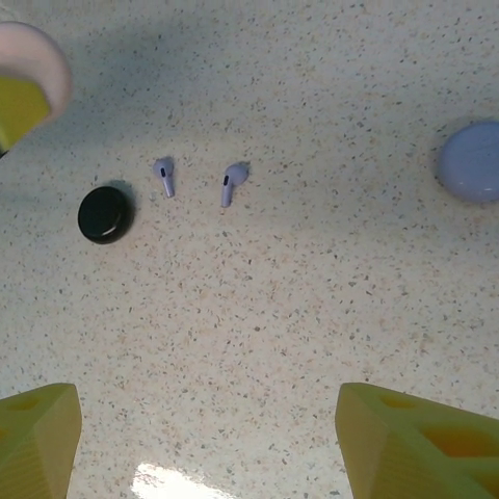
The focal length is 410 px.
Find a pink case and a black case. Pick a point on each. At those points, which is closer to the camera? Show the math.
Pink case: at (23, 62), depth: about 19.9 cm
Black case: at (105, 213), depth: about 33.1 cm
Depths: 19.9 < 33.1
Answer: pink case
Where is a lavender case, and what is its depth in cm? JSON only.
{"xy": [484, 160], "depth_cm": 23.5}
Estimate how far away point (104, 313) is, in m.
0.335
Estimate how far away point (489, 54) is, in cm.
26.4
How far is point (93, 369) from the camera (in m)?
0.328
